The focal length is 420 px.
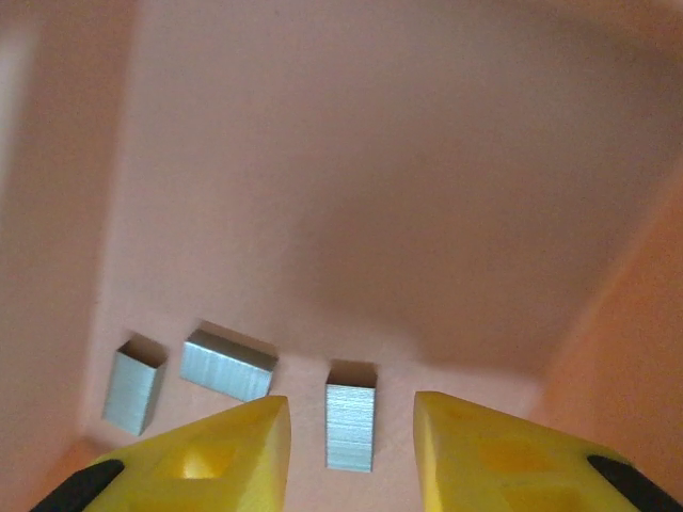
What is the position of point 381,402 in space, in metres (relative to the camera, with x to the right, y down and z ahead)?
(0.011, 0.038, 0.111)

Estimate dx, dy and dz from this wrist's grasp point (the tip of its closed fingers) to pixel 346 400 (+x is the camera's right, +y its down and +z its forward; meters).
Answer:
(-0.001, 0.002, 0.015)

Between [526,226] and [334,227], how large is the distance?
0.042 meters

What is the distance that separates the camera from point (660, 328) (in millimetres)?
78

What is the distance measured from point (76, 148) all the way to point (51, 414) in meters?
0.077

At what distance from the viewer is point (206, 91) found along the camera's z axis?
9.2 cm

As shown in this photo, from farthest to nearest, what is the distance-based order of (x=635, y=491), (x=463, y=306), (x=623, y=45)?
(x=463, y=306), (x=623, y=45), (x=635, y=491)

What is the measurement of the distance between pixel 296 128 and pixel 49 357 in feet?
0.281

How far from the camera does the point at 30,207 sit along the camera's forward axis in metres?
0.085

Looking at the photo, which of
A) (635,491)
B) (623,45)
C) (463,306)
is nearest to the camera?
(635,491)

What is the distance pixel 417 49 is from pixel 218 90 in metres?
0.043

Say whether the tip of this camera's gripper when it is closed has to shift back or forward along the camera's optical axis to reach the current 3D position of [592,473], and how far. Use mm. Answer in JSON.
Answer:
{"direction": "back", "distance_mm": 35}

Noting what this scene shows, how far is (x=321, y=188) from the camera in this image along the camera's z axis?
95 millimetres

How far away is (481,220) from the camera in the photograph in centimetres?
9.2

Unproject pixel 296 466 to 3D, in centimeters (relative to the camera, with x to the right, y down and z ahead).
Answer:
(-1.3, 6.0, 12.3)

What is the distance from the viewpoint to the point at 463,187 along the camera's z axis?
0.295 feet

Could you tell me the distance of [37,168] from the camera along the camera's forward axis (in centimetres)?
8.3

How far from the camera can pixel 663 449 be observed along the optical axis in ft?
0.226

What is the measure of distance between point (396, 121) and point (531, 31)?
0.097 ft

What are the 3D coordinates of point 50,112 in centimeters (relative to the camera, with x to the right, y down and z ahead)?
(-5.6, -2.9, 8.1)

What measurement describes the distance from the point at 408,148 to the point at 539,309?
0.156 ft

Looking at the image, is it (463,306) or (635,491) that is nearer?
(635,491)

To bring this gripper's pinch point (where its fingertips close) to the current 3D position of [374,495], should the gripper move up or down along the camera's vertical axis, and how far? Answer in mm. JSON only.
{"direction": "down", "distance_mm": 34}

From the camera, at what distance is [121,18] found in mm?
87

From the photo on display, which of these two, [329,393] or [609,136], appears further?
[329,393]

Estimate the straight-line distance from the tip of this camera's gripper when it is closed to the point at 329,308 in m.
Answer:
0.026

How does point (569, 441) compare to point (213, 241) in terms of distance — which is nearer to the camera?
point (569, 441)
